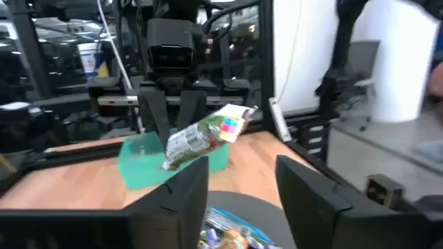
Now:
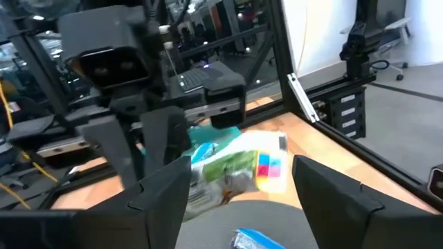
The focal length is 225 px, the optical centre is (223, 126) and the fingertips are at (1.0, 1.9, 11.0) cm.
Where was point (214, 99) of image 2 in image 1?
[226, 93]
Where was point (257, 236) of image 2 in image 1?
[229, 214]
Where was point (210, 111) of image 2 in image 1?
[222, 101]
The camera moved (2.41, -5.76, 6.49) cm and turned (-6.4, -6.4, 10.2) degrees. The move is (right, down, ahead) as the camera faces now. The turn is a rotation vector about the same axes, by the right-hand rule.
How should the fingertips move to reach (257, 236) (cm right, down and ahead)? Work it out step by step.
Same point in image 1: (229, 214)
Lens distortion: small
Corrected for the turn = (229, 214) rotated by (6.4, 6.4, -10.2) degrees = (267, 183)
Shift in y = 183 - 236 = -53 px
Pixels from centre = 183 - 126 = 57 px
Depth = (focal length × move down - pixels from centre × move ahead) / shift = (225 × (-5.76) - 57 × 6.49) / (-53) = (-1296 - 369.93) / (-53) = -1665.93 / (-53) = 31.4 cm
Right of the camera ≈ 4.8 cm
Down from the camera ≈ 15.6 cm
Offset = (right, down, depth) - fingertips = (4.8, 15.6, 31.4) - (1.0, 1.9, 11.0) = (3.8, 13.7, 20.4) cm
If I closed now, would that point be between the fingertips? no
